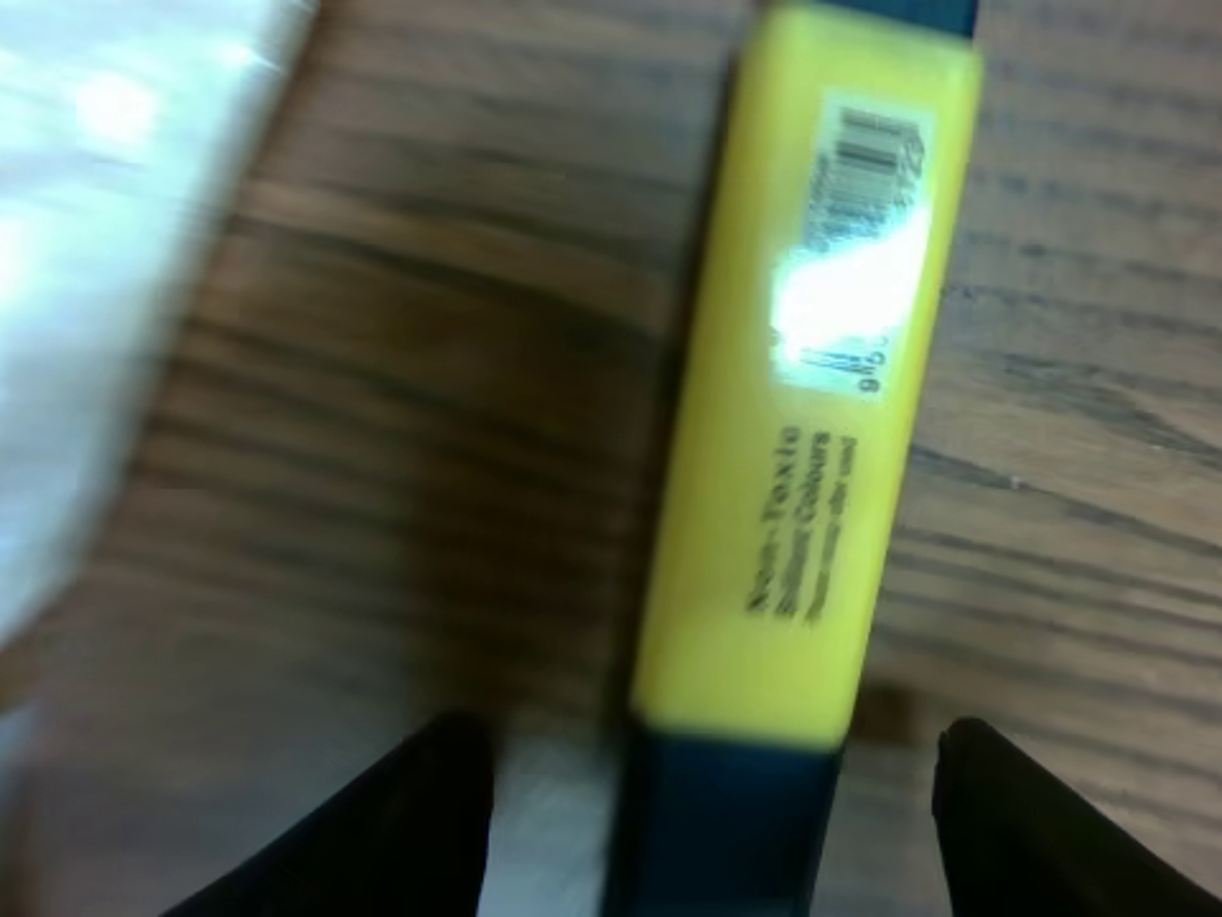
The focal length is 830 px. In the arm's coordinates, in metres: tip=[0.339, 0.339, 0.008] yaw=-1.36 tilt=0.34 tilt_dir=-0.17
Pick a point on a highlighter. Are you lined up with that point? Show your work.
Highlighter: at (861, 72)
Where the gripper would land: (719, 757)
Error right in the image ≈ 0.012 m
Error up in the image ≈ 0.073 m
Image right, in the arm's axes = (cos(yaw), sin(yaw)) = (cos(-1.36), sin(-1.36)) = (0.209, -0.978)
Image up, in the arm's axes = (-sin(yaw), cos(yaw)) = (0.978, 0.209)
Move = error right × image right + error up × image up = 0.012 × (0.209, -0.978) + 0.073 × (0.978, 0.209) = (0.074, 0.004) m
Target = tip + move = (0.339, 0.339) + (0.074, 0.004) = (0.413, 0.343) m
Distance to move = √(0.074² + 0.004²) = 0.074 m
Lined up (within 0.02 m)? 0.074 ≥ 0.02, so no
